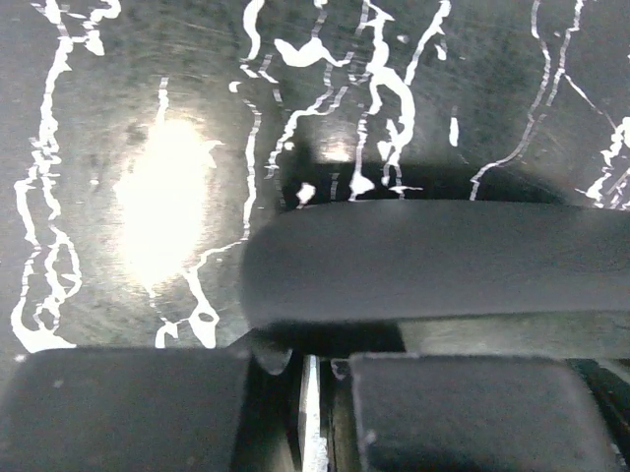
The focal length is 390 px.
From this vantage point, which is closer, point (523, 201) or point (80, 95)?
point (80, 95)

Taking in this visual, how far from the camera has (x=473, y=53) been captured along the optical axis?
0.13 meters

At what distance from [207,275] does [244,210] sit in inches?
1.21

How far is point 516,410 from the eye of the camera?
0.103ft

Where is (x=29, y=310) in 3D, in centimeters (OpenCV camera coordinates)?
(-11.3, 2.8, 14.9)

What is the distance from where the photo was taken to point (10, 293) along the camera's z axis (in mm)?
146

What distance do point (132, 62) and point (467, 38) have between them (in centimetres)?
11.4

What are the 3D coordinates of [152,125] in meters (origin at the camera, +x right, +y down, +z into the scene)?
(-0.057, -0.040, 0.132)

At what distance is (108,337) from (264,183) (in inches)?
3.58

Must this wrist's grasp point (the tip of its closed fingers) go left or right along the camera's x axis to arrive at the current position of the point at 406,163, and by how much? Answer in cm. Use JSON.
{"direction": "right", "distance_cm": 3.6}

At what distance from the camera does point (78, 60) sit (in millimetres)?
123

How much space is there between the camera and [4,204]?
0.14 metres

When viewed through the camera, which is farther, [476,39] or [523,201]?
[523,201]

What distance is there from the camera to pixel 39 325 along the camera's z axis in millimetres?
151

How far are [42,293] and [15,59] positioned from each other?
0.08 metres

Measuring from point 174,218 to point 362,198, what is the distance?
7.1 centimetres

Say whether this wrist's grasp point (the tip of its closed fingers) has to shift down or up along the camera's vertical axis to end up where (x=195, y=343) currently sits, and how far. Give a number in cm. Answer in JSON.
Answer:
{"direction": "down", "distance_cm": 2.4}

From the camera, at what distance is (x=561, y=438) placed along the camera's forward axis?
3.0 cm

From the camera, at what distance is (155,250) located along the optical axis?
14.6 cm

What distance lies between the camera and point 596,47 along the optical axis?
137 millimetres

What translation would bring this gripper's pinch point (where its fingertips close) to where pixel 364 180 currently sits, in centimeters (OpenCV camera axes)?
(2.0, -4.2, -0.4)

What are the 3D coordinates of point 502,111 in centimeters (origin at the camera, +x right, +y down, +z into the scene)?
(6.9, -4.8, 14.2)

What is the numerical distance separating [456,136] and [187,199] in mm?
103

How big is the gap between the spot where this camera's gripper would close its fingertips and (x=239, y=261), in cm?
3.0
